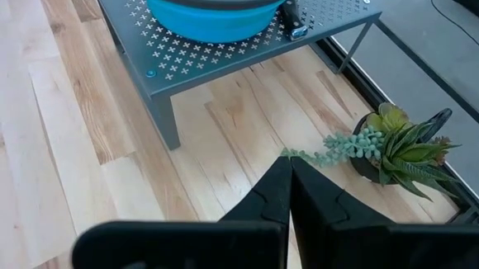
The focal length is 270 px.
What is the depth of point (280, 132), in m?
0.404
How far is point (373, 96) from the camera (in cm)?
45.1
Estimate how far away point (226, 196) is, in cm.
34.4
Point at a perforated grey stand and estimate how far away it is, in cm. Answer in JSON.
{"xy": [177, 63], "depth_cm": 26.6}
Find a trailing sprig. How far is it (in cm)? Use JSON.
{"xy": [360, 145], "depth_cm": 32.9}
